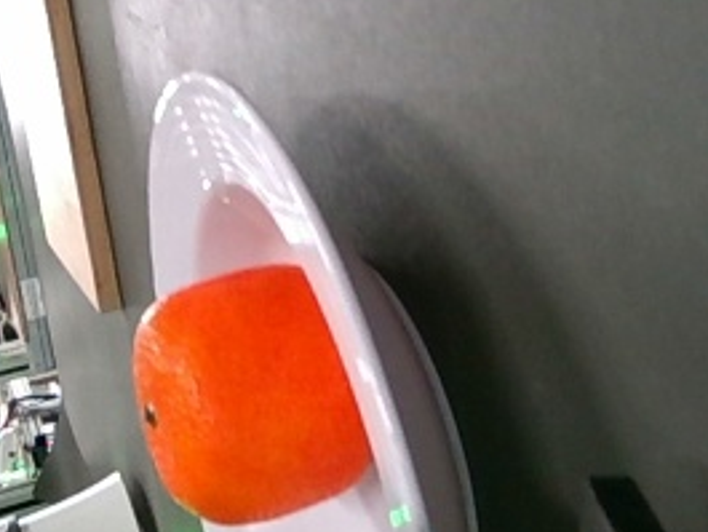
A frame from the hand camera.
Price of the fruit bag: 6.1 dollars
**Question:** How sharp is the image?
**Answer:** Somewhat soft and grainy

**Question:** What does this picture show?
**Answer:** An orange fruit sits in a shiny white dish on a grey surface, with a wooden-edged board and some clutter off to the left.

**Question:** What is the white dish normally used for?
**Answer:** Holding or serving food

**Question:** Need depth of the orange at (244, 394) from the camera. Tell me briefly.
**Answer:** 10.2 in or so.

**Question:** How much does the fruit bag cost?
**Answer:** 6.1 dollars

**Question:** Would you say the point at (482, 25) sits under 20 in away from the camera?
**Answer:** Yep.

**Question:** The point at (522, 316) and the point at (252, 364): which of them is farther from the lens? Answer in a sentence.
**Answer:** The point at (252, 364) is deeper.

